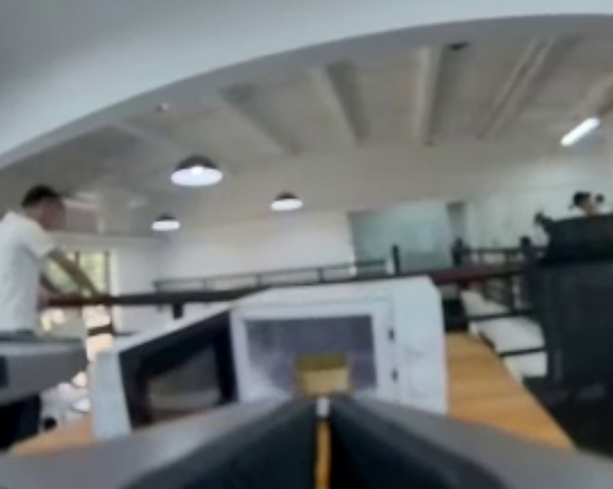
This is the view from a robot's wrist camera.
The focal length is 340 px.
* **the container at pixel <321, 375> / the spot at <213, 270> distance:** 17.8 ft
* **closer: the container at pixel <321, 375> or the spot at <76, 302>:** the container at pixel <321, 375>
* **camera range gap the spot at <213, 270> over the spot at <490, 99>:** 5.1 ft
* **depth reading for the spot at <518, 213>:** 15.8 ft
